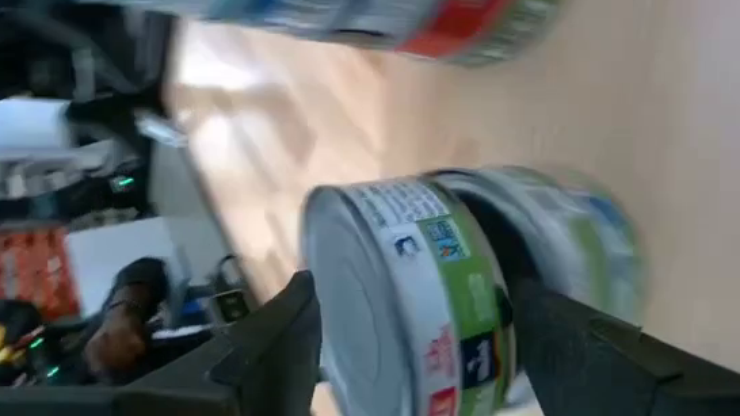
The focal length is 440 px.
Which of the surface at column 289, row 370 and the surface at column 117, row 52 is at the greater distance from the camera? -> surface at column 117, row 52
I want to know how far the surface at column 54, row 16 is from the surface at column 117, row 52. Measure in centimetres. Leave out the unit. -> 4.7
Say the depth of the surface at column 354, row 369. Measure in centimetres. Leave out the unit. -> 13.2
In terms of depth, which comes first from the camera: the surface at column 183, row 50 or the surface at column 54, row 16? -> surface at column 54, row 16
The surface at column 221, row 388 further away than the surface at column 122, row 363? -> Nope.
